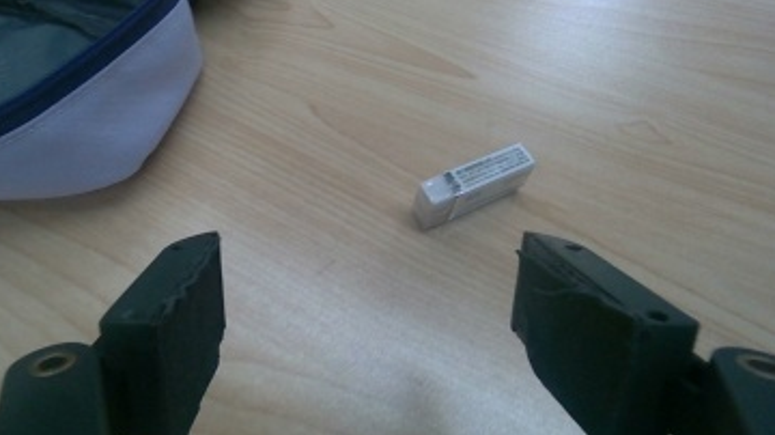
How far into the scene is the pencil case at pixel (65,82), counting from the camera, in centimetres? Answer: 14.4 cm
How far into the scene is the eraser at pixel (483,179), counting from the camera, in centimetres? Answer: 16.2 cm
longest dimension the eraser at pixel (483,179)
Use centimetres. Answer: 4.4 cm
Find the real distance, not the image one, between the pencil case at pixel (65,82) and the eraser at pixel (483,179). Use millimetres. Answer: 139 mm
